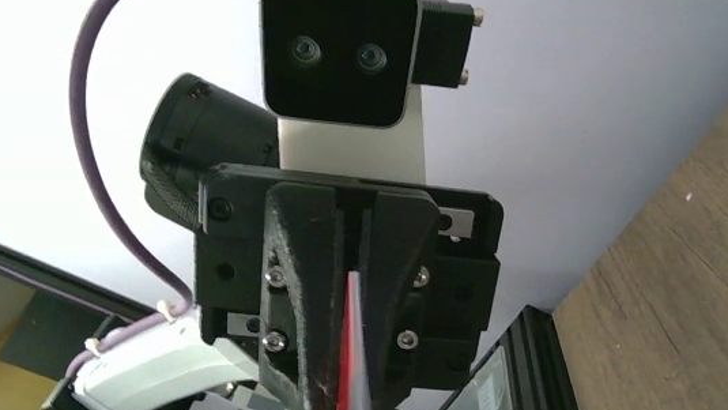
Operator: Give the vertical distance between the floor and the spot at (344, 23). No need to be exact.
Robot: Its height is 32 cm.
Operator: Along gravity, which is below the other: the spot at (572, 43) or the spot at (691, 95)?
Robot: It's the spot at (691, 95).
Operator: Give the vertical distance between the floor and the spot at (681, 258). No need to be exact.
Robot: Its height is 0 cm.
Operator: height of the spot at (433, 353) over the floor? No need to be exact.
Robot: Its height is 26 cm.
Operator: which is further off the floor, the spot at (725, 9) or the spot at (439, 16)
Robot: It's the spot at (439, 16).
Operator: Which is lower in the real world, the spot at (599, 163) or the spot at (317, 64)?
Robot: It's the spot at (599, 163).
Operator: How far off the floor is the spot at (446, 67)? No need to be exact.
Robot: Its height is 29 cm.
